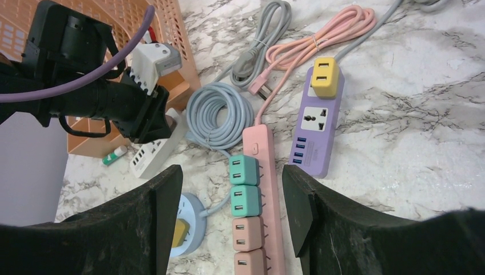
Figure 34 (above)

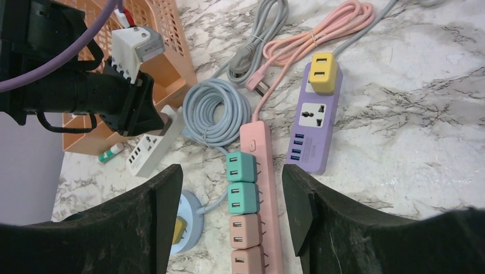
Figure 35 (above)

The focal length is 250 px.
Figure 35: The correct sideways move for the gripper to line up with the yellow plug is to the right.
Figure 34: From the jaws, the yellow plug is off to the right as seen in the photo.
